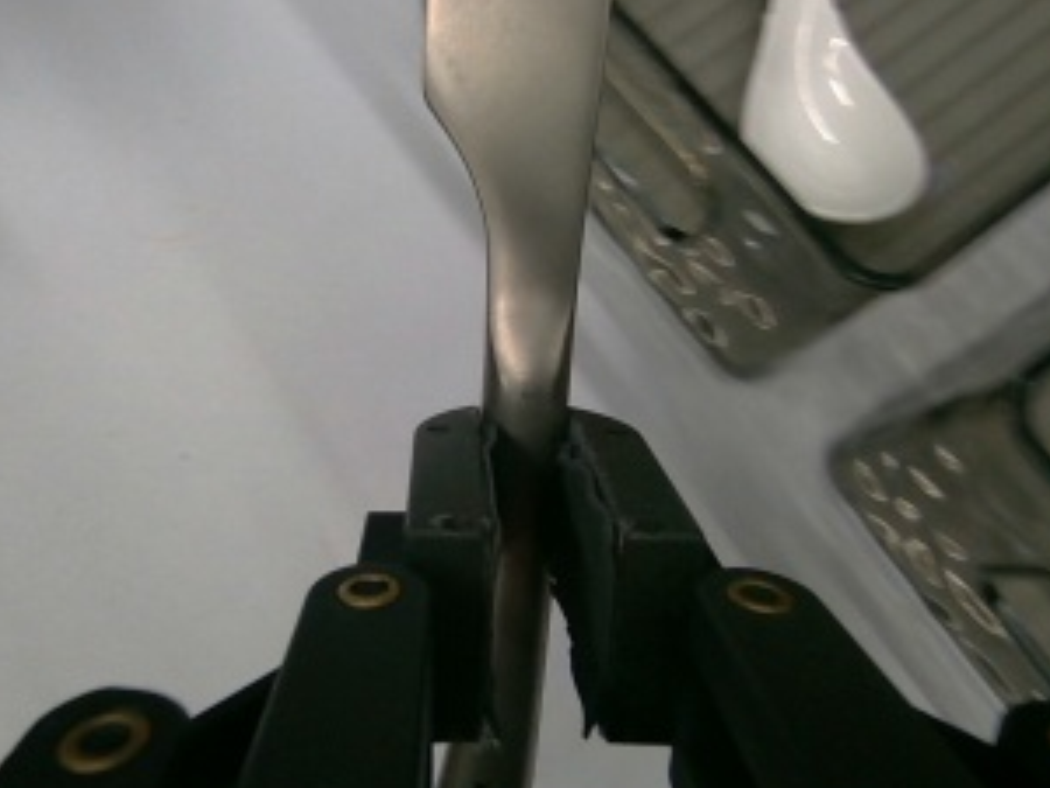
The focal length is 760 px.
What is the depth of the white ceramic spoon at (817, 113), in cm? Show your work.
True size ≈ 3.8 cm
Edges: (757, 152), (875, 78)
Size in pixels = sqrt((875 - 757)^2 + (152 - 78)^2) = 139 px
Depth = focal length * true size / size in pixels = 760 * 3.8 / 139 = 20.8 cm
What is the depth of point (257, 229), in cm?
22.0
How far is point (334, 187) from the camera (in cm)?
22.0
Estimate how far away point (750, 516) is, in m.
0.195
